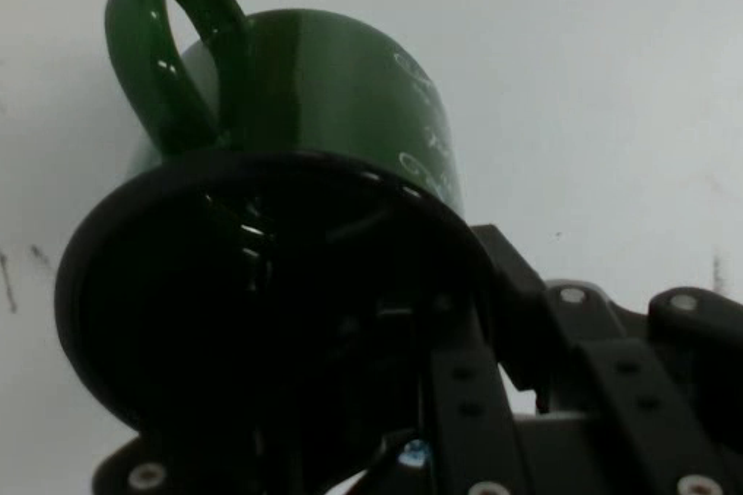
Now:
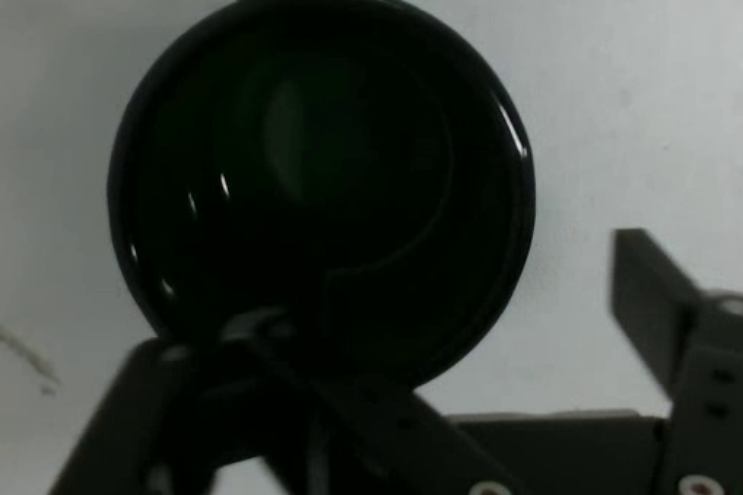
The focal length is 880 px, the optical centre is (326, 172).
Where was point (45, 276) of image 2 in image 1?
hidden
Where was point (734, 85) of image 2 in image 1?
[575, 79]
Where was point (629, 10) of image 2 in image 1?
[496, 31]
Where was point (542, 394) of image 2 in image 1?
hidden
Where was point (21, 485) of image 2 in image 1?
[77, 396]
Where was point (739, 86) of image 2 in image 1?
[578, 80]
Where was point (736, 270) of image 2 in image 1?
[589, 214]
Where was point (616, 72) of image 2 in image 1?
[491, 74]
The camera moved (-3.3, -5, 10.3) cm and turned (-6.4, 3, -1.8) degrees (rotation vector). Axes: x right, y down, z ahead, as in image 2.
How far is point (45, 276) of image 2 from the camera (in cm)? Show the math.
Same point in image 1: hidden, so can't triangulate
Depth by eye ≈ 27.3 cm
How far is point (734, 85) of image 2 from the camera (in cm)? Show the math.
Same point in image 1: (575, 79)
Lens distortion: small
With the camera's turn undone = (575, 79) rotated by (6.4, -3, 1.8) degrees = (534, -13)
Parallax in x = 534 - 734 = -200 px
Pixels from centre = 534 - 326 = 208 px
Depth = (focal length · move right - pixels from centre · move ahead) / parallax = (880 · (-3.3) - 208 · 10.3) / (-200) = (-2904 - 2142.4) / (-200) = -5046.4 / (-200) = 25.2 cm
